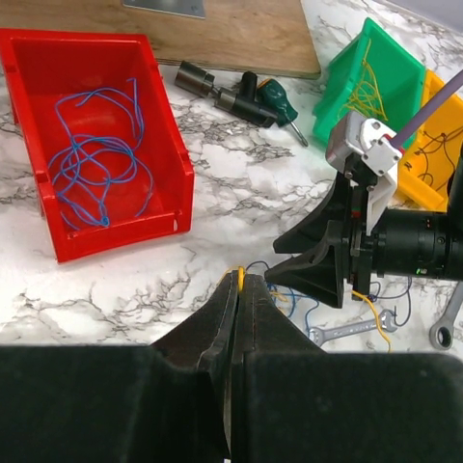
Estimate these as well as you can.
> Planning a pinch grasp: is the red bin at (167, 126) narrower than the 20 centimetres finger gap?
yep
> In this picture, how far from the camera is the red bin at (167, 126), in centimetres? Reply in plain English.
Its depth is about 33.1 centimetres.
> what is distance of the screwdriver at (273, 96) to the camera
Report lengths in centimetres. Reply in plain English.
46.4 centimetres from the camera.
> What's the span of the red bin at (167, 126) along its longest direction, in centimetres? Reply in plain English.
Approximately 18.0 centimetres.
